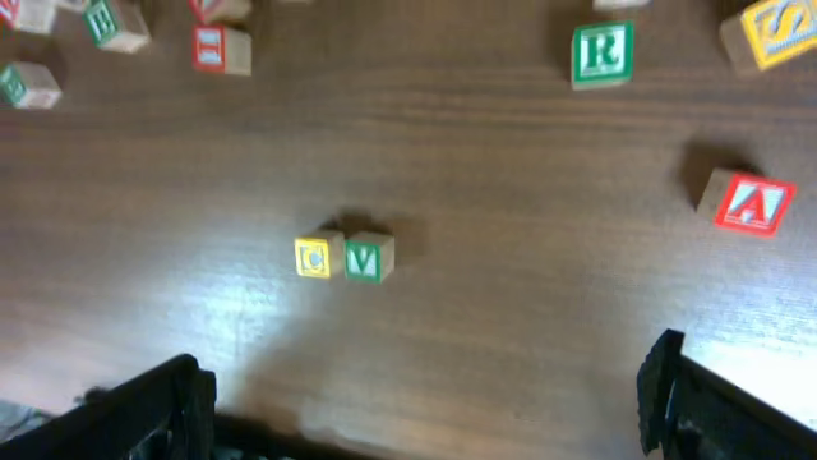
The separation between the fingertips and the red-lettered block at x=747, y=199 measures 23.8 cm.
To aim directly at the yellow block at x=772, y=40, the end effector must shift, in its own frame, up.
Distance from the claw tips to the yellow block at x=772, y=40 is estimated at 25.4 cm.
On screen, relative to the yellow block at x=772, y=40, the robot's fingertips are lower.
